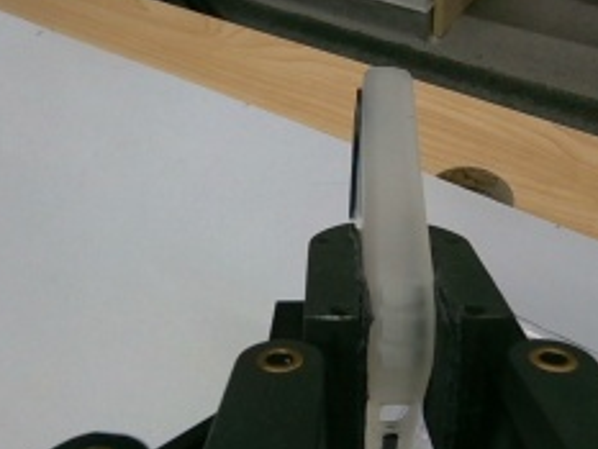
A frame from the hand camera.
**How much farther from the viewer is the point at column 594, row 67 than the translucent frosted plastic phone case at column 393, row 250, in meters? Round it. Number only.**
1.22

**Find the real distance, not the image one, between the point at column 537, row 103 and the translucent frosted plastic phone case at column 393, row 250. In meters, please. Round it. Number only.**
1.31

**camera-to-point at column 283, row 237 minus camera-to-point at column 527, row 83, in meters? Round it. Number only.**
-1.02

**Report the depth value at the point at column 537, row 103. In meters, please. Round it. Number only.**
1.25

